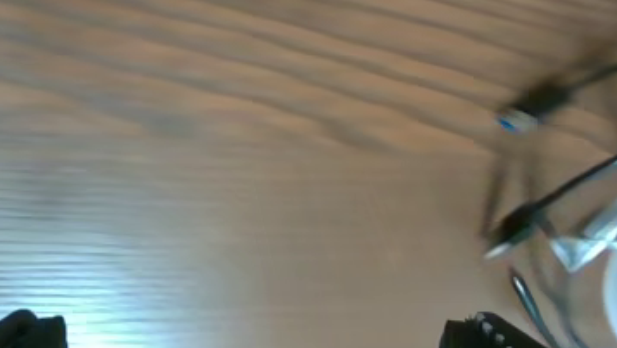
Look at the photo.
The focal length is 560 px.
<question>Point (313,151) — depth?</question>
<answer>Approx. 260 mm.</answer>
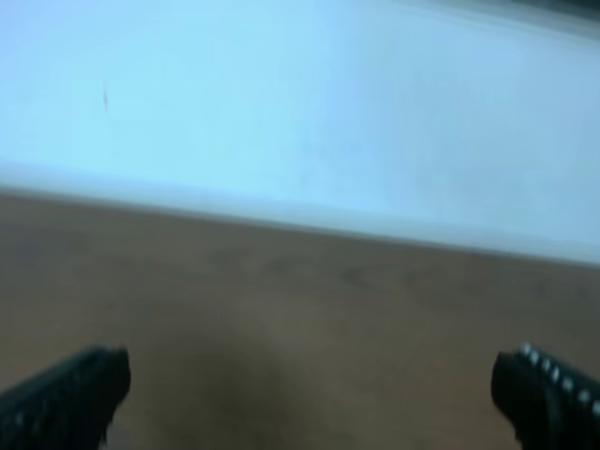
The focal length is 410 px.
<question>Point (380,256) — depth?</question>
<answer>Approx. 635 mm.</answer>
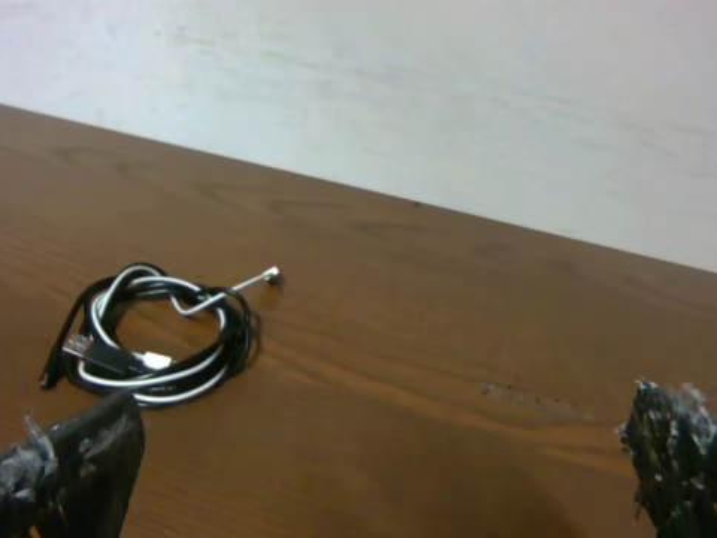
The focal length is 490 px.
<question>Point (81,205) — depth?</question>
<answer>Approx. 497 mm.</answer>
